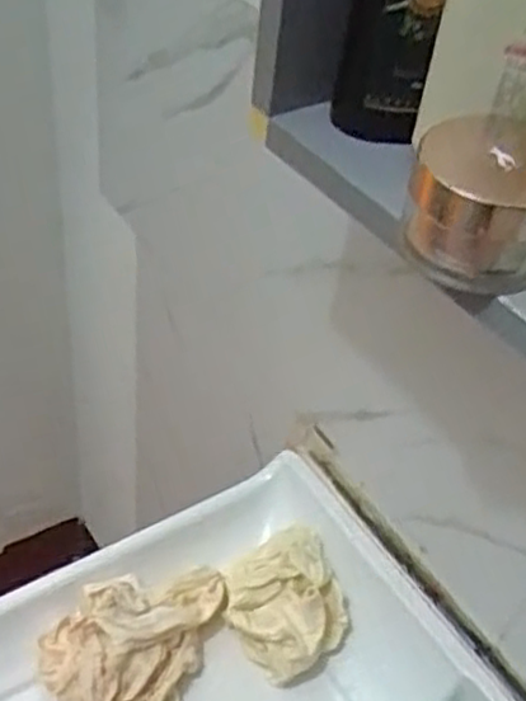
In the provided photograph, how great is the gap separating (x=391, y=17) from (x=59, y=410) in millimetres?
1078

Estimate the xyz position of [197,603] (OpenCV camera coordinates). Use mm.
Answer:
(-48, 182, 607)

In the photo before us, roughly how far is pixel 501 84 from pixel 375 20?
0.237 feet

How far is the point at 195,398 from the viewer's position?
3.491ft

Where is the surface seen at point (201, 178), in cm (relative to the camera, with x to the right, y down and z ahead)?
(-5.9, -16.4, 79.4)

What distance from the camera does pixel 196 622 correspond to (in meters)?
0.60

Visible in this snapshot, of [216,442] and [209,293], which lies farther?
[216,442]

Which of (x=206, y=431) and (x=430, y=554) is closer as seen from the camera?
(x=430, y=554)

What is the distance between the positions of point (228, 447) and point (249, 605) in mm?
484

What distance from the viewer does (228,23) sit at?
610 mm

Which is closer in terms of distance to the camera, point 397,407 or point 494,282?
point 494,282

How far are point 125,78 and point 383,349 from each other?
1.278 feet

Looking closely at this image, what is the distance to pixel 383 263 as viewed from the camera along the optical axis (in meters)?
0.54

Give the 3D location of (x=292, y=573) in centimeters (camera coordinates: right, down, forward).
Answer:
(2.1, 16.0, 61.2)

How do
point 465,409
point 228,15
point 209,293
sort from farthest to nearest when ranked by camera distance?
point 209,293 → point 228,15 → point 465,409

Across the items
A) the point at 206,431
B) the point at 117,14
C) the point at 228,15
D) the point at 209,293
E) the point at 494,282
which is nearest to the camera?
the point at 494,282

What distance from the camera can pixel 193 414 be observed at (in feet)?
3.53

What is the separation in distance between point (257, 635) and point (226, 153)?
40.8 centimetres

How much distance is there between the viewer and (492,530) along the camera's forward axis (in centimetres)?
54.7

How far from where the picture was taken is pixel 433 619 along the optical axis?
61.0 centimetres

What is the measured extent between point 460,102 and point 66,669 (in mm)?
435

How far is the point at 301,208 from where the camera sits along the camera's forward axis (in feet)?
2.71

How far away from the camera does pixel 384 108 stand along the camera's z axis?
390mm
